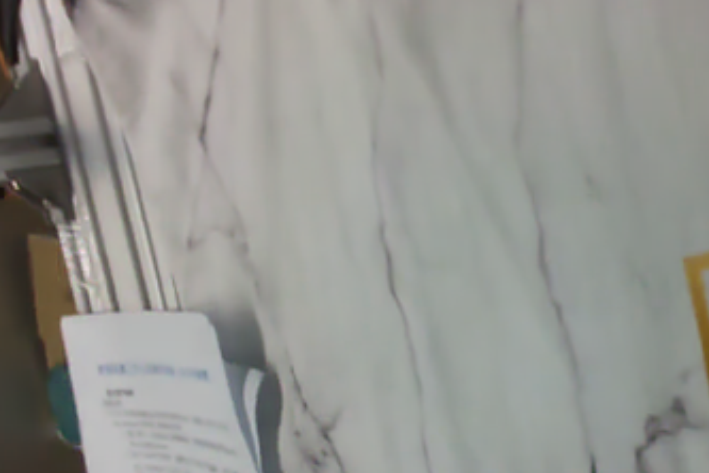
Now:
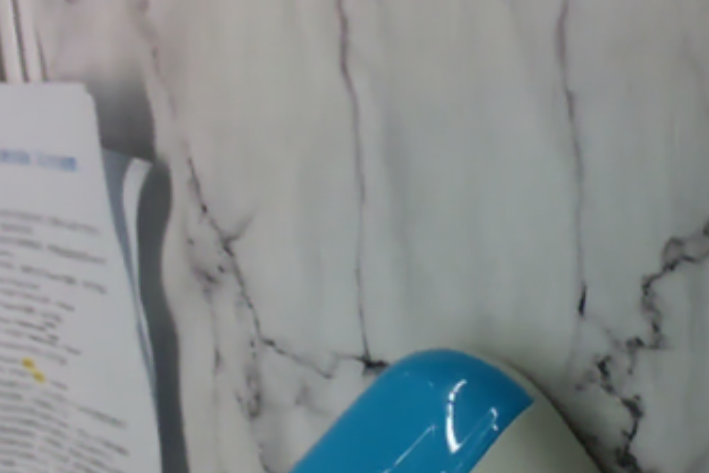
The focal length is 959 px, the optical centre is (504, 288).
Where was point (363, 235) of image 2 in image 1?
[423, 421]
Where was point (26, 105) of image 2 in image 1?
[166, 330]
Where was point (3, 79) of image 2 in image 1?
[148, 308]
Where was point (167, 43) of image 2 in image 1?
[264, 277]
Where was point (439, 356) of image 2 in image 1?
out of view
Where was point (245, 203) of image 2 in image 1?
[336, 400]
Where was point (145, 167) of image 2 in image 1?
[259, 375]
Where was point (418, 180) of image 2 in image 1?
[457, 376]
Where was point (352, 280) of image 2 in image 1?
[419, 458]
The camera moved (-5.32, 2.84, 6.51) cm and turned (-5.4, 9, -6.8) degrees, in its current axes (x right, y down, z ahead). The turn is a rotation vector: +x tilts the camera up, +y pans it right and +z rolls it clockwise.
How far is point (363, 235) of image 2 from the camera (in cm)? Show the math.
Same point in image 1: (423, 421)
Lens distortion: small
With the camera's turn undone = (423, 421) rotated by (5.4, -9, 6.8) degrees = (259, 312)
Disparity in x = 259 - 363 = -104 px
Pixels from centre = 259 - 504 = -245 px
Depth = (focal length * move right - pixels from centre * move ahead) / disparity = (959 * (-5.32) - (-245) * 6.51) / (-104) = (-5101.88 - (-1594.95)) / (-104) = -3506.93 / (-104) = 33.7 cm
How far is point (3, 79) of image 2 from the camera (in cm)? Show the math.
Same point in image 1: (148, 308)
Lens distortion: small
With the camera's turn undone = (148, 308) rotated by (5.4, -9, 6.8) degrees = (-32, 160)
Disparity in y = 160 - 79 = 81 px
Pixels from centre = 160 - 288 = -128 px
Depth = (focal length * move down - pixels from centre * move ahead) / disparity = (959 * 2.84 - (-128) * 6.51) / 81 = (2723.56 - (-833.28)) / 81 = 3556.84 / 81 = 43.9 cm
